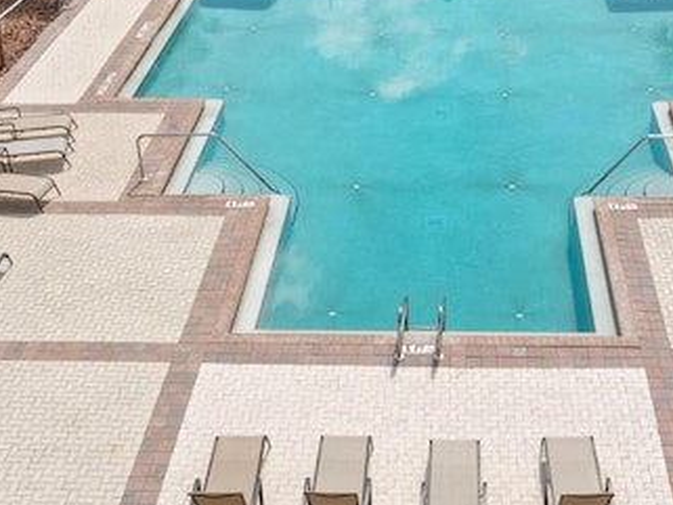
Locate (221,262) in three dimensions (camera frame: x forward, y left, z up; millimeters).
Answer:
(16437, 1606, -139)

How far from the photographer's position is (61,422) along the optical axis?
13557mm

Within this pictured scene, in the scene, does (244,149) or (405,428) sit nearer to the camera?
(405,428)

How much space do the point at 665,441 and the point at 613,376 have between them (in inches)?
49.8

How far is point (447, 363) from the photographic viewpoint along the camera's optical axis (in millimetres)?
14245

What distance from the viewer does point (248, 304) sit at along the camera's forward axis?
15.9 meters

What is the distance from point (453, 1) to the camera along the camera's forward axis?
91.9 ft

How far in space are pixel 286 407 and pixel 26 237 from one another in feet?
19.2

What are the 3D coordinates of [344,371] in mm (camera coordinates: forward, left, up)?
(14161, -109, -1442)

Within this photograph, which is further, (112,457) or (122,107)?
(122,107)

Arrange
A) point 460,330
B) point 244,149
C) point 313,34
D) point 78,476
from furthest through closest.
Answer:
point 313,34, point 244,149, point 460,330, point 78,476

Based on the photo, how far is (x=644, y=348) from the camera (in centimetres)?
1421

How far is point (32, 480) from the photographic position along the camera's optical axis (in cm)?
1276

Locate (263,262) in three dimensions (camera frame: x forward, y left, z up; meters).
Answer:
(16.79, 1.04, -0.14)

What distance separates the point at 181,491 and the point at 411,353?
3.47 meters

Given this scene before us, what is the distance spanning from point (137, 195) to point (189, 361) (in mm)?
4569

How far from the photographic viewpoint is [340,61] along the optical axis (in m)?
24.5

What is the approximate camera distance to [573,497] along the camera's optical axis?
36.5 feet

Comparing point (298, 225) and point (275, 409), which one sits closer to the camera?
point (275, 409)

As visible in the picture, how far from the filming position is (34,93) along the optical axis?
72.8 ft

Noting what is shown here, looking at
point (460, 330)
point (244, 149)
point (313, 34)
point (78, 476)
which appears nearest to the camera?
point (78, 476)

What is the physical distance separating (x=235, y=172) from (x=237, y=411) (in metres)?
7.18

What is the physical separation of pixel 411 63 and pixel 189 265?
9.62 meters
